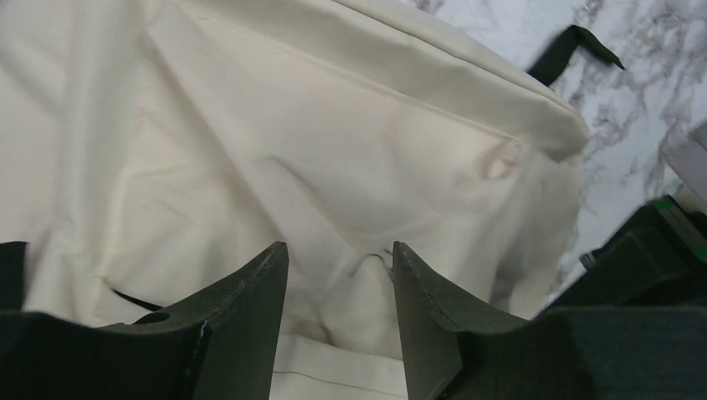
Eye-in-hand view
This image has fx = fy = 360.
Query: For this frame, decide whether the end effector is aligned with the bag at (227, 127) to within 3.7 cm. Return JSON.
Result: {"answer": false}
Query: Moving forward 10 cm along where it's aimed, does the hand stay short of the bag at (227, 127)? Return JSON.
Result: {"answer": false}
